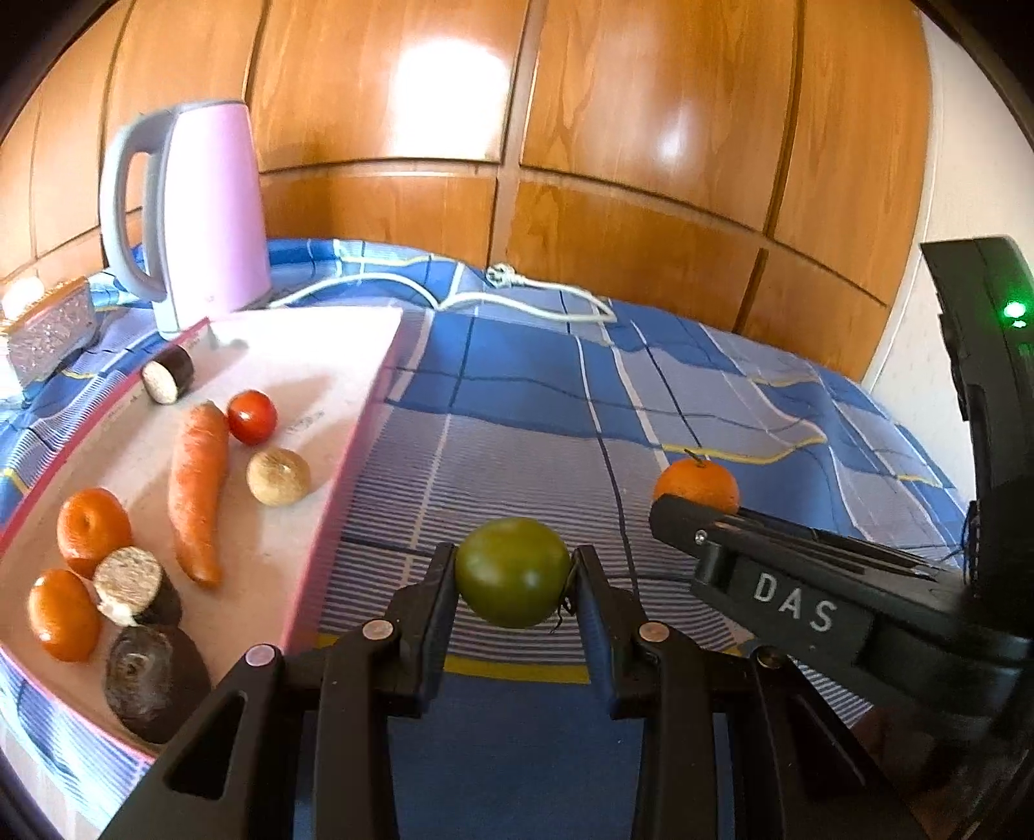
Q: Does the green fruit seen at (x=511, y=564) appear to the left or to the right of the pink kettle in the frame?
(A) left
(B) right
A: B
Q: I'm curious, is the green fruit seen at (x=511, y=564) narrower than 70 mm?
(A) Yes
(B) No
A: A
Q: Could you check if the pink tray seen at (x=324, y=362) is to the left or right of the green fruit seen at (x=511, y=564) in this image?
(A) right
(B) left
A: B
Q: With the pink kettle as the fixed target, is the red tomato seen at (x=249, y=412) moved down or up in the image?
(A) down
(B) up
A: B
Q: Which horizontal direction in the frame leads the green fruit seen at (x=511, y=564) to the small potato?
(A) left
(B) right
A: A
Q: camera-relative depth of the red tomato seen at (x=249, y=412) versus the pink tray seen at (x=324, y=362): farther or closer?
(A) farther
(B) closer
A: B
